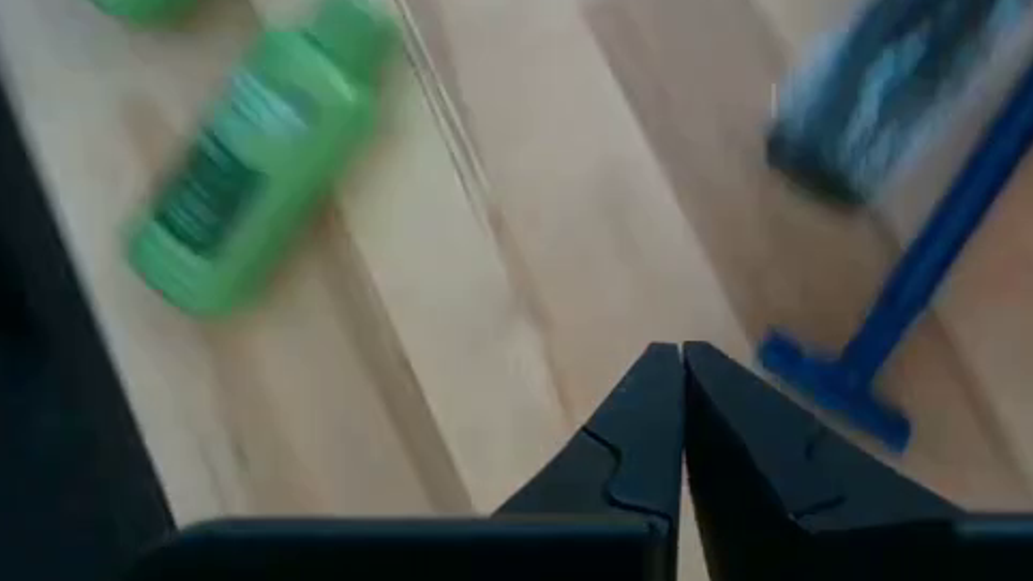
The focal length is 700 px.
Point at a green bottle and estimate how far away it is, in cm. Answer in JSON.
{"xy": [292, 118], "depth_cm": 17.7}
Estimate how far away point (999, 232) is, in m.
0.157
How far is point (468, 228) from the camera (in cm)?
19.0
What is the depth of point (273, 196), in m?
0.180
